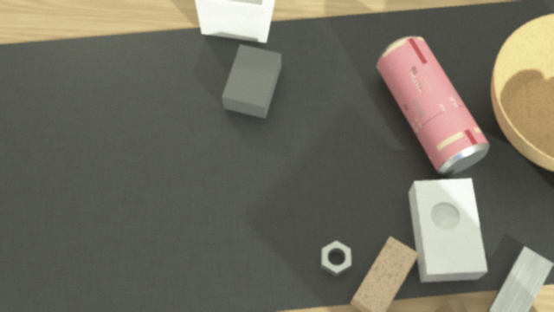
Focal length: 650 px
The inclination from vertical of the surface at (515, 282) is 90 degrees.
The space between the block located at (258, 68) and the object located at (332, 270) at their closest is 5.8 inches.
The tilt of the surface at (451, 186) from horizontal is 0 degrees.
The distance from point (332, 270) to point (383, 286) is 1.9 inches.
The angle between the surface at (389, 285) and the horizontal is 0 degrees.
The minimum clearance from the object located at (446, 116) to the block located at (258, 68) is 3.8 inches.
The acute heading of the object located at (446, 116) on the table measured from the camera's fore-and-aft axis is 23 degrees.
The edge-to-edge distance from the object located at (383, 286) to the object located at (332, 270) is 0.7 inches.
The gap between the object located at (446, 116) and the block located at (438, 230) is 0.4 inches.
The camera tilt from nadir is 23 degrees.
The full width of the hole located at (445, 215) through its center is 1.0 inches.
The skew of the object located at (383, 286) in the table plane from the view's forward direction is 34 degrees.
